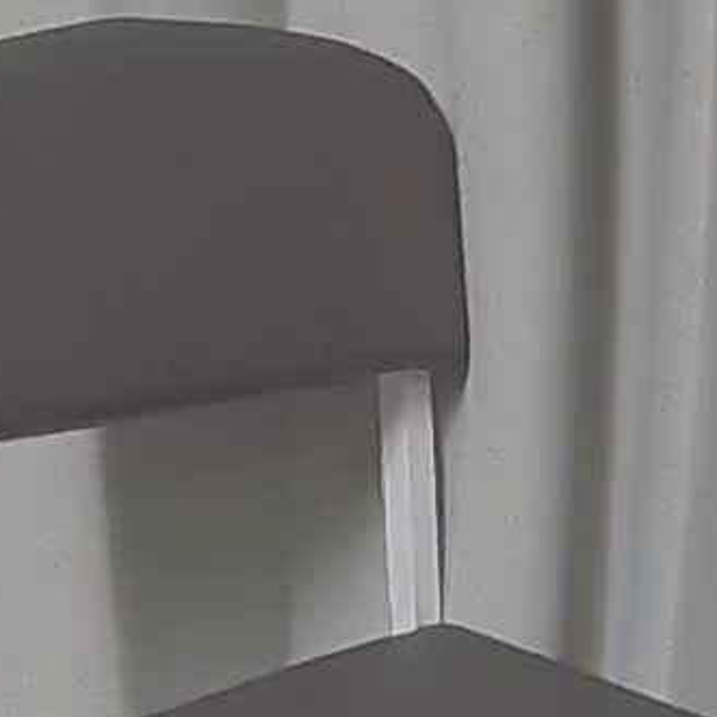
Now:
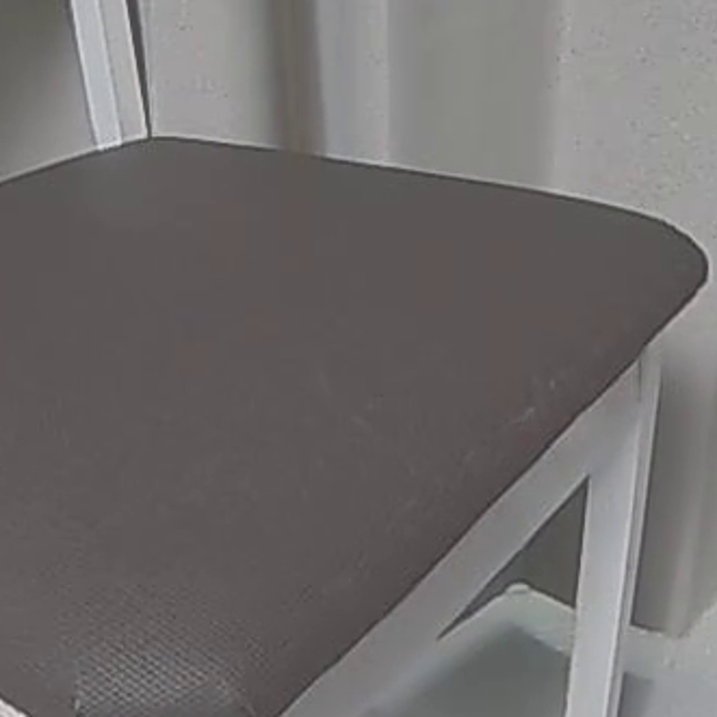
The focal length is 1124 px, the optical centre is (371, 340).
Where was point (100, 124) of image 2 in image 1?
[397, 605]
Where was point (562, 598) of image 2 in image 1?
out of view
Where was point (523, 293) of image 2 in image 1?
out of view
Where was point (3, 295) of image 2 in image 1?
out of view
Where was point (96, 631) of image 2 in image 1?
out of view
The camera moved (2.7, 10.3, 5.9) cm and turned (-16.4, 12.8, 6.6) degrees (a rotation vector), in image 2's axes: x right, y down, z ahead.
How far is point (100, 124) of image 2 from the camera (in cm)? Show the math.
In image 1: (397, 605)
Lens distortion: small
Corrected for the turn = (397, 605) rotated by (16.4, -12.8, -6.6) degrees = (156, 290)
Disparity in y = 290 - 124 = 166 px
Pixels from centre = 290 - 340 = -50 px
Depth = (focal length * move down - pixels from centre * move ahead) / disparity = (1124 * 10.3 - (-50) * 5.9) / 166 = (11577.2 - (-295)) / 166 = 11872.2 / 166 = 71.5 cm
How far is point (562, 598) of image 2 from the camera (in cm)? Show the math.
In image 1: out of view, so can't triangulate
Estimated depth: about 92.8 cm
